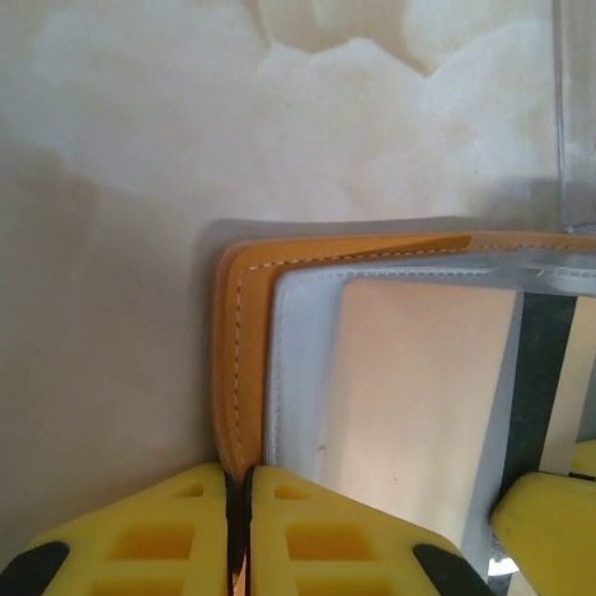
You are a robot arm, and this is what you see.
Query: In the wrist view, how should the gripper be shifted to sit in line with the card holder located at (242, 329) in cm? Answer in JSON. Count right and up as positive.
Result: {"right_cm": 0.0, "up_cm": 3.3}
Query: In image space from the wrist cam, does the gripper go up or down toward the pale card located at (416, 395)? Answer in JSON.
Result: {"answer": "up"}
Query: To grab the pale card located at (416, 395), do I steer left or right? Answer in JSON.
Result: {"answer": "right"}
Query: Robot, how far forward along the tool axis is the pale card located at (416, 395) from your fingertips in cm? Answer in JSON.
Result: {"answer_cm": 1.2}
